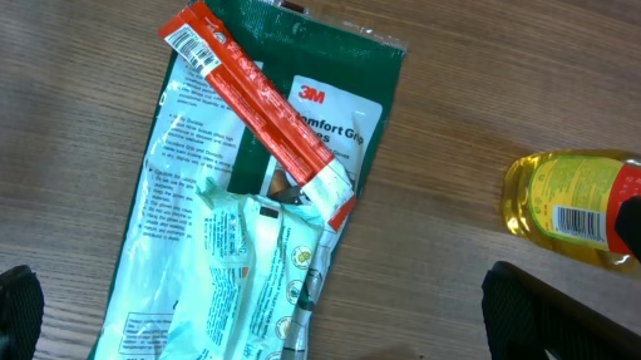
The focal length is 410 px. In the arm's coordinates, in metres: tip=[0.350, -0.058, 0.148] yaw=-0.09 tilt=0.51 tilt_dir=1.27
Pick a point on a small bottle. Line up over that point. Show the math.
Small bottle: pixel (567, 188)
Where the gripper would land: (243, 217)
Gap right in the image ≈ 0.182 m
Gap up in the image ≈ 0.015 m
Image right, in the arm's axes = (cos(yaw), sin(yaw)) = (cos(-0.09), sin(-0.09)) = (0.996, -0.090)
Image up, in the arm's axes = (-sin(yaw), cos(yaw)) = (0.090, 0.996)
Move = gap right · image right + gap up · image up = 0.182 · (0.996, -0.090) + 0.015 · (0.090, 0.996) = (0.183, -0.001) m
Goal = tip + move = (0.350, -0.058) + (0.183, -0.001) = (0.533, -0.059) m
Length of the move = √(0.183² + (-0.001)²) = 0.183 m
Lined up before the move (within 0.02 m)? 0.183 ≥ 0.02, so no
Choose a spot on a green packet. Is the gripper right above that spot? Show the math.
Green packet: pixel (330, 64)
Where the gripper would land: (243, 217)
Gap right in the image ≈ 0.054 m
Gap up in the image ≈ 0.091 m
Image right, in the arm's axes = (cos(yaw), sin(yaw)) = (cos(-0.09), sin(-0.09)) = (0.996, -0.090)
Image up, in the arm's axes = (-sin(yaw), cos(yaw)) = (0.090, 0.996)
Move = gap right · image right + gap up · image up = 0.054 · (0.996, -0.090) + 0.091 · (0.090, 0.996) = (0.062, 0.086) m
Goal = tip + move = (0.350, -0.058) + (0.062, 0.086) = (0.412, 0.028) m
Length of the move = √(0.062² + 0.086²) = 0.106 m
Lined up (within 0.02 m)? 0.106 ≥ 0.02, so no
